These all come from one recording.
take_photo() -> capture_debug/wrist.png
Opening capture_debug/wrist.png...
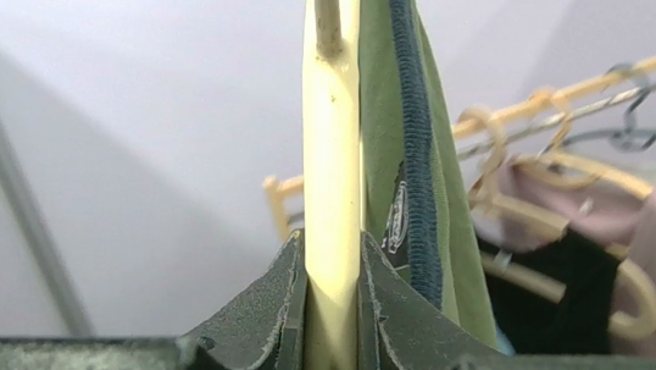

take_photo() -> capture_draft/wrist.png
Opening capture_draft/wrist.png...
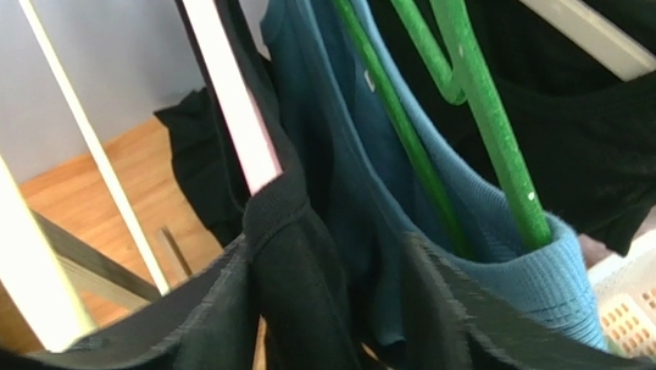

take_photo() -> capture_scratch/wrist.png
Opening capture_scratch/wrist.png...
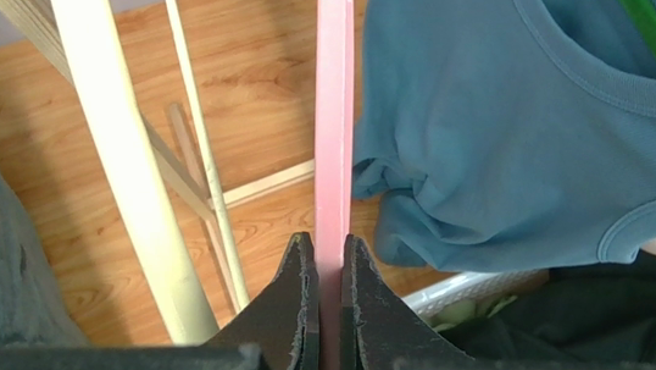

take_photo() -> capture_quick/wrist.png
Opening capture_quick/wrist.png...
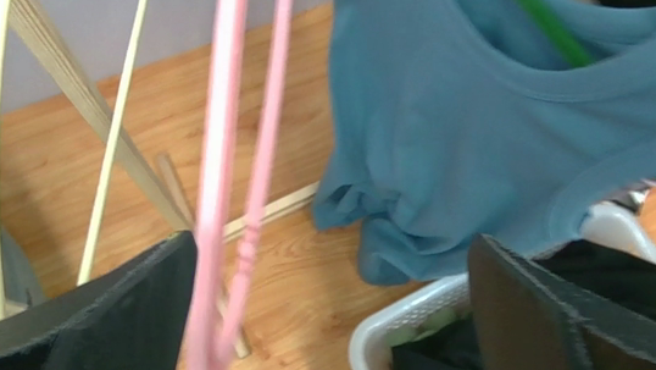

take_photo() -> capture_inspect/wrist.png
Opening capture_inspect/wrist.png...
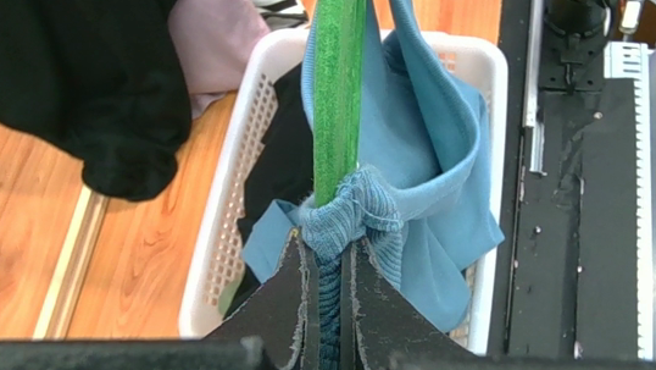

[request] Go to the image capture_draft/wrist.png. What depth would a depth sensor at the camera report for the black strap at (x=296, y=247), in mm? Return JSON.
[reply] {"estimate_mm": 119}
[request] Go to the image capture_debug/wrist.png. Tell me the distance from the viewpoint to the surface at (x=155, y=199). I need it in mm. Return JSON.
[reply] {"estimate_mm": 833}
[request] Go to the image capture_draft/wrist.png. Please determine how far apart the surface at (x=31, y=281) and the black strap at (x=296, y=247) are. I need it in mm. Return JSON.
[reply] {"estimate_mm": 70}
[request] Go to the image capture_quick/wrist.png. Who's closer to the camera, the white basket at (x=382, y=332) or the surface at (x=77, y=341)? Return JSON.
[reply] {"estimate": "surface at (x=77, y=341)"}
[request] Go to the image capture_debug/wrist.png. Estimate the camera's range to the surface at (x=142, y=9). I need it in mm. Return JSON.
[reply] {"estimate_mm": 756}
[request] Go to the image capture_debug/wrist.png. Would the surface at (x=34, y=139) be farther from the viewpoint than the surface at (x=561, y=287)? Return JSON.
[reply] {"estimate": true}
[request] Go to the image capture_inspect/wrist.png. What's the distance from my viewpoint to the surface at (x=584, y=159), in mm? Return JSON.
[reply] {"estimate_mm": 563}
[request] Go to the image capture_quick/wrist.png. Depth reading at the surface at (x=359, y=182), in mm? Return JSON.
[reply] {"estimate_mm": 583}
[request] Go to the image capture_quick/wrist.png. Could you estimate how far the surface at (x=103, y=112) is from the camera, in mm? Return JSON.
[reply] {"estimate_mm": 307}
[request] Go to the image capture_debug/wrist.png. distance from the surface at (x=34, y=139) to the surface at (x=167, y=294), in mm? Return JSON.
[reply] {"estimate_mm": 315}
